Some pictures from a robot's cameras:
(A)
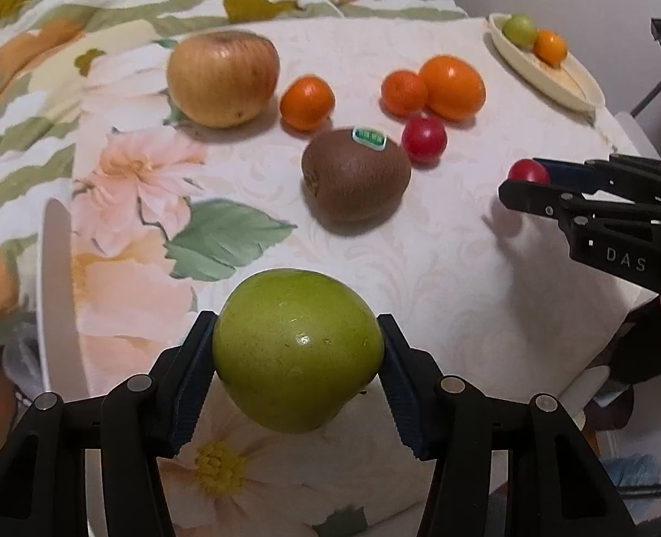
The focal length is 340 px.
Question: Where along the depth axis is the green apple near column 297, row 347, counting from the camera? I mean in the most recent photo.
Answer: 8.6 cm

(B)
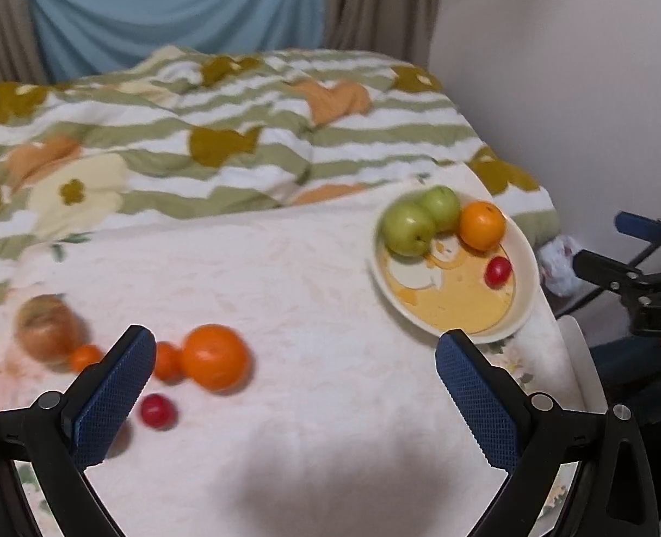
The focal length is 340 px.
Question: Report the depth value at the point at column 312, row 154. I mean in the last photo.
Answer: 74.8 cm

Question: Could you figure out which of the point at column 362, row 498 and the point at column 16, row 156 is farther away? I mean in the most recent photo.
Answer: The point at column 16, row 156

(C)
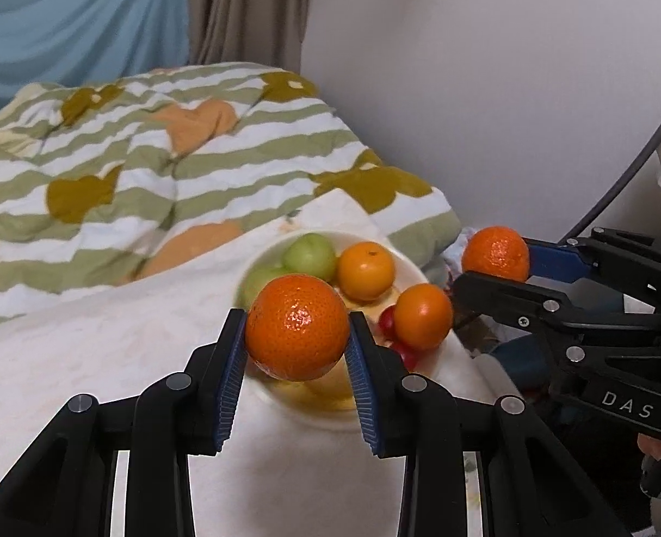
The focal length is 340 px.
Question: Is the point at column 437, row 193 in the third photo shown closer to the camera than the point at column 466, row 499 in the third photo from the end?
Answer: Nope

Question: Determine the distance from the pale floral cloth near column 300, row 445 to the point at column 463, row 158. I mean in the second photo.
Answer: 73.6 cm

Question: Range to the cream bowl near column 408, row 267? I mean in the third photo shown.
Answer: 33.8 cm

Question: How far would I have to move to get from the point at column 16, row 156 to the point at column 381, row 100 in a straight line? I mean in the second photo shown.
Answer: 105.6 cm

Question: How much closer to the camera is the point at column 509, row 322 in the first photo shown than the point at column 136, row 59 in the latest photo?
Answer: 81.7 cm

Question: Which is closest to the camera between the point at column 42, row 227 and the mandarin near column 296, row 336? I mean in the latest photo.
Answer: The mandarin near column 296, row 336

